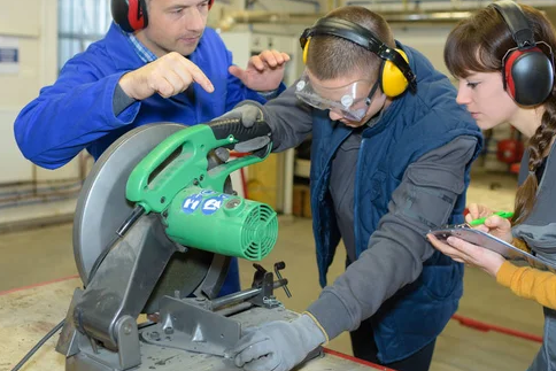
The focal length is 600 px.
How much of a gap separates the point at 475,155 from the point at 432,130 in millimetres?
123

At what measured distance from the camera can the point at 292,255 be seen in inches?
202

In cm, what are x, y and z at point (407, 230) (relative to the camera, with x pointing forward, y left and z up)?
(126, -27, -9)

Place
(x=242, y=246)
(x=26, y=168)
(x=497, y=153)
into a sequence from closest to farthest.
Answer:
(x=242, y=246)
(x=26, y=168)
(x=497, y=153)

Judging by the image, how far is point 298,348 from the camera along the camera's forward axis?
1.08 metres

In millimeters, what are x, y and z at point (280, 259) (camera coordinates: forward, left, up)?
(4987, -25, -604)

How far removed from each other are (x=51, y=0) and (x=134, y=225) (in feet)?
16.0

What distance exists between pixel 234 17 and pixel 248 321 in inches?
249

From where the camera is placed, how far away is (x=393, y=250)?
1233mm

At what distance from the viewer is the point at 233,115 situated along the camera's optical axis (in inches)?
53.0

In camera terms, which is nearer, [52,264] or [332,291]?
[332,291]

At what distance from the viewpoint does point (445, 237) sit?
1.25 m

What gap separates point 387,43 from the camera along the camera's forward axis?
1351mm

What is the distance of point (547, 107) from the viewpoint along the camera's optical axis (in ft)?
4.06

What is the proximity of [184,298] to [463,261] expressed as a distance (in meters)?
0.61

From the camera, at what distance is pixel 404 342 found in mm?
1600

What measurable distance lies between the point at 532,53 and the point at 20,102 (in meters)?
5.09

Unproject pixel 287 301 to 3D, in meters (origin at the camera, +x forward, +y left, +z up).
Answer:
(3.95, -0.06, -0.76)

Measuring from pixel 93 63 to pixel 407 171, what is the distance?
854 mm

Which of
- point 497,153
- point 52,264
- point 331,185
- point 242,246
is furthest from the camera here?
point 497,153

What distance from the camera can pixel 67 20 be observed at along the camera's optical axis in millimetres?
5708

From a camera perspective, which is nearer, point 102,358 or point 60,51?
point 102,358

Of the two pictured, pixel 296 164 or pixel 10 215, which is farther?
pixel 296 164
